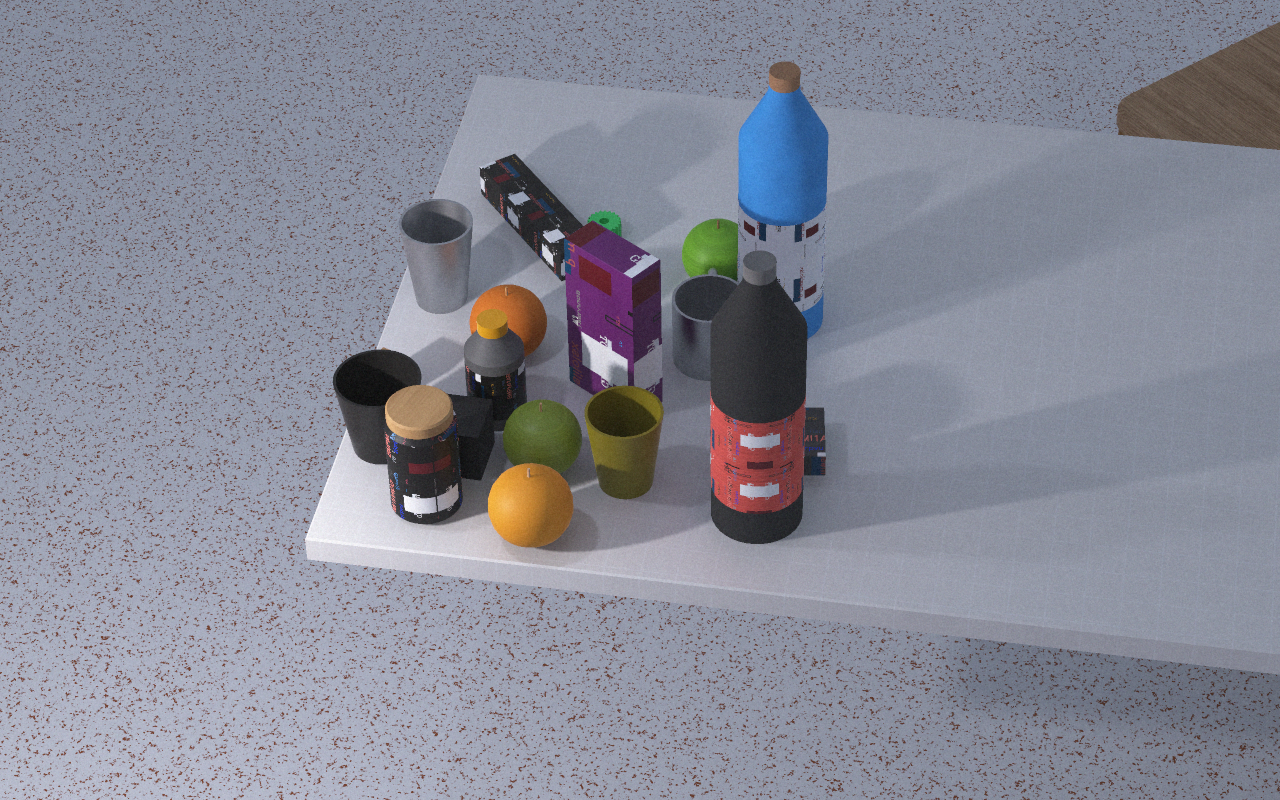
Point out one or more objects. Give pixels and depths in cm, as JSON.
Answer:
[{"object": "bottle", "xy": [785, 190], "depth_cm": 296.4}]

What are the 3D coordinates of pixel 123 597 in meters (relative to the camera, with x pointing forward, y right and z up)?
(3.724, -0.633, -0.242)

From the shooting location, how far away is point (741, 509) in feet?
9.372

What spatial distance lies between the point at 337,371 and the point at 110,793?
789 mm

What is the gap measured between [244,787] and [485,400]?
760 mm

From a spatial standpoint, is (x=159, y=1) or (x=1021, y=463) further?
(x=159, y=1)

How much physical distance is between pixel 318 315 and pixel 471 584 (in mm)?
563

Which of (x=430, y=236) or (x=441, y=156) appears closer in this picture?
(x=430, y=236)

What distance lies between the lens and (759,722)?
3554mm

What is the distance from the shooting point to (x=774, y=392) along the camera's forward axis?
9.045 feet

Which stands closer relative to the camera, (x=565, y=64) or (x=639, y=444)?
(x=639, y=444)

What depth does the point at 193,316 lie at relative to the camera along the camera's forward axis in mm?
4118

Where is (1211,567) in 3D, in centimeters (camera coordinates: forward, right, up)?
(285.0, 53.6, -15.7)

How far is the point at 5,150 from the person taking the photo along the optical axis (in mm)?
4403

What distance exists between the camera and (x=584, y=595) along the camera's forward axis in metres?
3.713

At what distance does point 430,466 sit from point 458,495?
0.065 m

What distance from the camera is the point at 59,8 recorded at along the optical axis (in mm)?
4669

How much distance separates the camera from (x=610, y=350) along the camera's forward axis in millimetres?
2980
